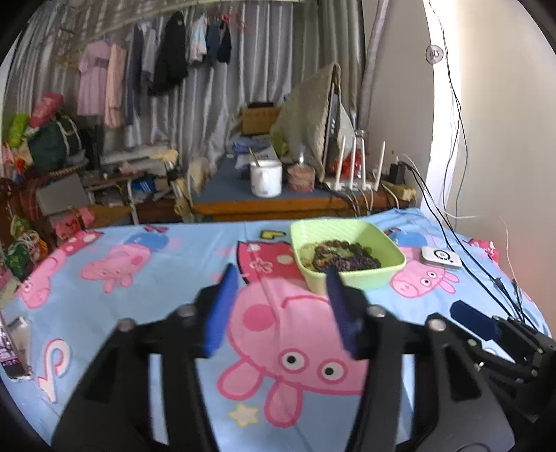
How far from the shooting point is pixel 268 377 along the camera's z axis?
18.0cm

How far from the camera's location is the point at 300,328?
0.24 meters

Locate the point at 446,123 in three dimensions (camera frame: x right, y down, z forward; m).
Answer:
(0.523, -0.303, 0.477)

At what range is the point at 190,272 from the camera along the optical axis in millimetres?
335

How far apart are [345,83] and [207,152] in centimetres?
119.6

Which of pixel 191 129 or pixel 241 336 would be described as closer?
pixel 241 336

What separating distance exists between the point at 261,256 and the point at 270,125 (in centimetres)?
138.0

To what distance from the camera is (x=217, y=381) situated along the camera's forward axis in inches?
6.63

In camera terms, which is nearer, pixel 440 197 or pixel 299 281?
pixel 299 281

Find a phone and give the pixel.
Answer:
(14, 344)

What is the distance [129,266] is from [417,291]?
1.699 feet

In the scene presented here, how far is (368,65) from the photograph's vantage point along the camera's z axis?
669 mm

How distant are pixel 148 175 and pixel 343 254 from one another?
2.00 metres

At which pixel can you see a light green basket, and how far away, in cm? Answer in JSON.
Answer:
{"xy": [361, 278], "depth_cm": 27.5}

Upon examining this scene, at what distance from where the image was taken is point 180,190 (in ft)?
3.75

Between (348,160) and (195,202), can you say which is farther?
(348,160)

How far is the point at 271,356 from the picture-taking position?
204 millimetres

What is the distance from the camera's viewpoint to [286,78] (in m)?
1.59

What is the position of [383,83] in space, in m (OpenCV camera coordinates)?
(0.416, -0.556, 0.674)
